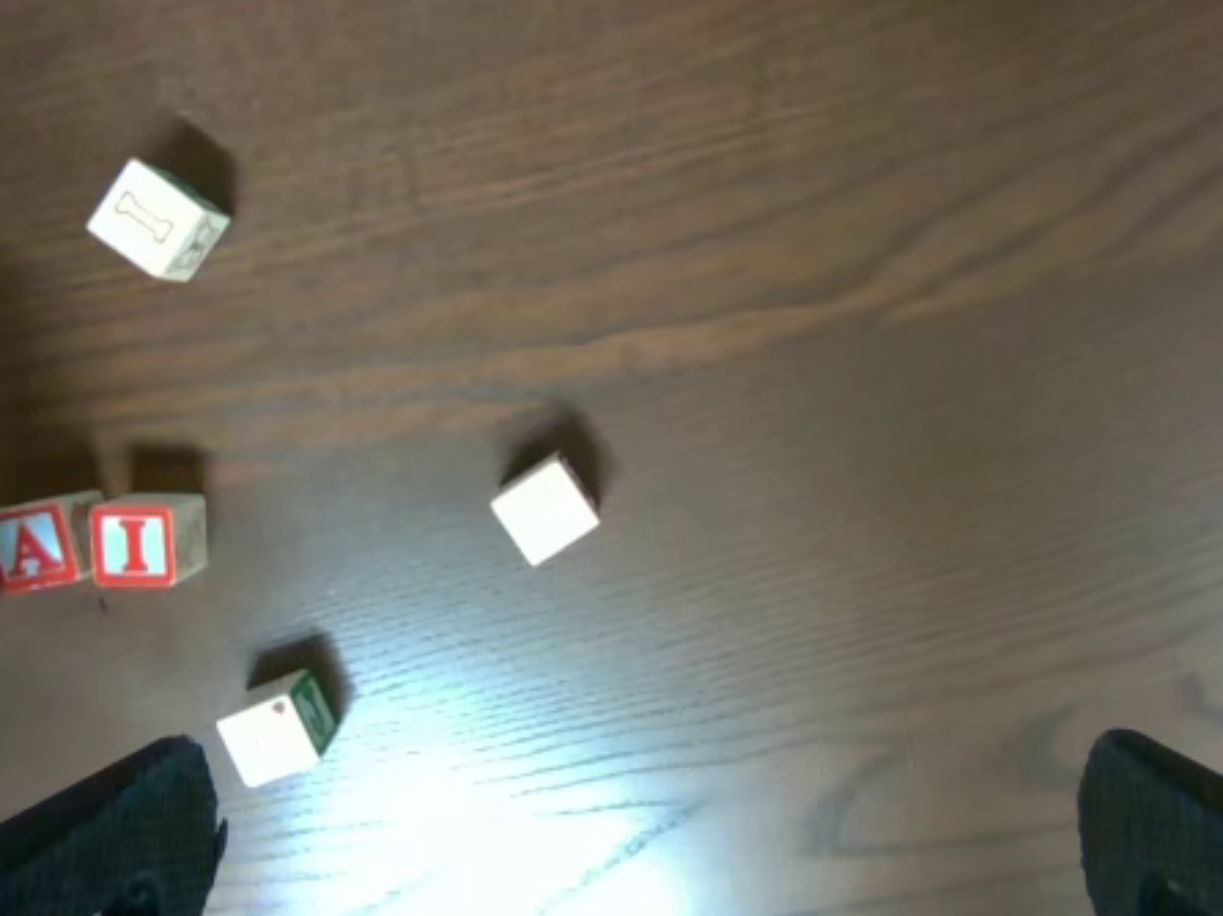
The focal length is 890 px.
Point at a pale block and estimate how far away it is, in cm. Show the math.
Location: (541, 505)
Edge pixels: (522, 475), (568, 544)
Span in pixels = sqrt((568 - 522)**2 + (544 - 475)**2) = 83 px
True span ~ 3.1 cm
Depth = focal length * true span / span in pixels = 890 * 3.1 / 83 = 33.2 cm
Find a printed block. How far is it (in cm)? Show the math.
Location: (42, 552)
Edge pixels: (41, 500), (58, 586)
Span in pixels = sqrt((58 - 41)**2 + (586 - 500)**2) = 88 px
True span ~ 3.2 cm
Depth = focal length * true span / span in pixels = 890 * 3.2 / 88 = 32.4 cm
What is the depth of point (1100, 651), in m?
0.383
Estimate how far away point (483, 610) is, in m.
0.369
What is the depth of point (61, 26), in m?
0.330
